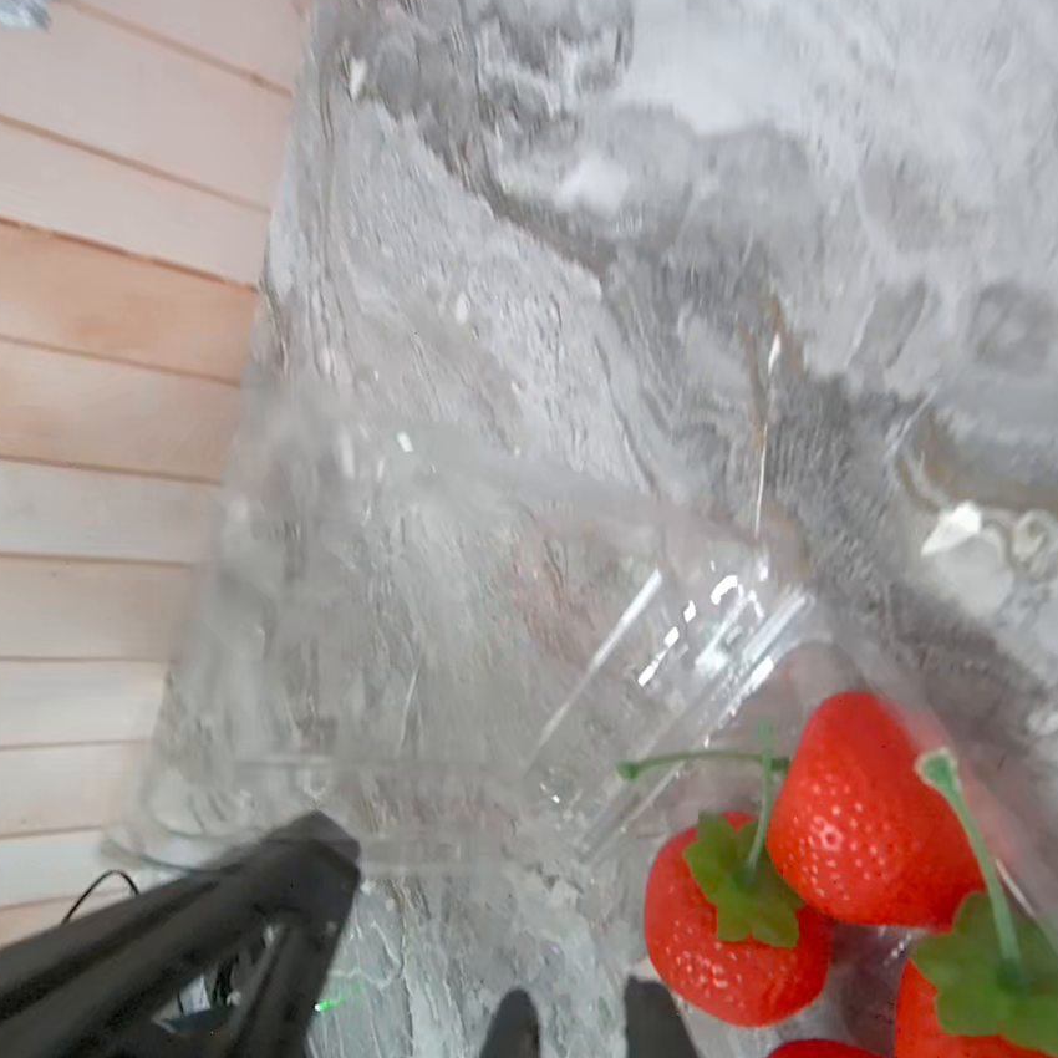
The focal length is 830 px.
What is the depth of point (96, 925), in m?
0.152
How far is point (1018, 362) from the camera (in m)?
0.160
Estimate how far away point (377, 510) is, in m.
0.378
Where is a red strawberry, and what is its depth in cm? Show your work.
Position in the image: (875, 858)
Opposite edges: (780, 872), (928, 789)
Size in the image = √((928 - 780)² + (872 - 789)²) = 170 px
True size ≈ 3.2 cm
Distance = focal length × true size / size in the image = 830 × 3.2 / 170 = 15.6 cm
